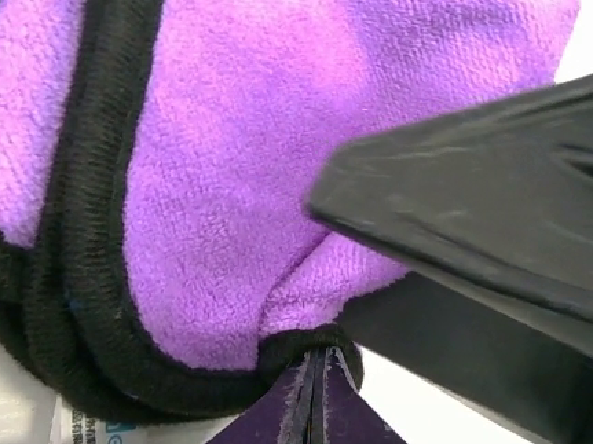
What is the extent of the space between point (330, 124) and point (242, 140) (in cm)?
2.2

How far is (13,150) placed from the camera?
0.095 meters

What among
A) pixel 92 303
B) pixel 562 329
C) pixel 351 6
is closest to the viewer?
pixel 562 329

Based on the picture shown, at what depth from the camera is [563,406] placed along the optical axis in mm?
140

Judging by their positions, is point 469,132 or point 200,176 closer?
point 469,132

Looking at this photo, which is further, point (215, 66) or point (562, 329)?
point (215, 66)

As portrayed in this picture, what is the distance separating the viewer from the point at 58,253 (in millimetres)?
97

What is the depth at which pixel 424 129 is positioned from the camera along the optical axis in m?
0.081

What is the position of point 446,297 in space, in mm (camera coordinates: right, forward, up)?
(44, 151, -22)

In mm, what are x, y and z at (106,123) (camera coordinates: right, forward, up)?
(-33, 100, 17)

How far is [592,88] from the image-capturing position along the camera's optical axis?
0.255 ft

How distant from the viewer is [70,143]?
97 millimetres

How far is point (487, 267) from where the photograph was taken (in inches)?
2.74

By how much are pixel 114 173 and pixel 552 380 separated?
0.124 meters

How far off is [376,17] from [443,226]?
6.7 cm

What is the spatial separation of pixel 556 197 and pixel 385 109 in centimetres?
6.3

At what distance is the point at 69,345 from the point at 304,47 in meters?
0.077

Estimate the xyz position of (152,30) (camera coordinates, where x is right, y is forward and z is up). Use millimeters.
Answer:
(-27, 107, 36)

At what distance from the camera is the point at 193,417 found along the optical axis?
12.5 centimetres

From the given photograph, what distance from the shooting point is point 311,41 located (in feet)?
0.397

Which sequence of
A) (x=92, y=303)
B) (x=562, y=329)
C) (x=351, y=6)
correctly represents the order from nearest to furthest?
(x=562, y=329) < (x=92, y=303) < (x=351, y=6)

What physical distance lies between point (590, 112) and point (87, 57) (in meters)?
0.085

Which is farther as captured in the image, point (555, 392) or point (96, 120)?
point (555, 392)
